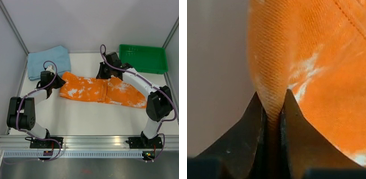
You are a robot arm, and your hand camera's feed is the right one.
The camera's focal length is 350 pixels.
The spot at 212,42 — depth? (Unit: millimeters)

It's roughly 207 millimeters from the lens.

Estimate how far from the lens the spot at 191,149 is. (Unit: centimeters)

Roughly 20.5 centimeters from the viewpoint.

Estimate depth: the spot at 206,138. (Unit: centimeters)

Roughly 20.9 centimeters.

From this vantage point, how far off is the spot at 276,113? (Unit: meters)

Depth: 0.115 meters.

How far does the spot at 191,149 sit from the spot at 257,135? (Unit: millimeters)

Straight line: 119 millimeters.

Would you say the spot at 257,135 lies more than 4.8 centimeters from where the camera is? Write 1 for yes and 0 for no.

1

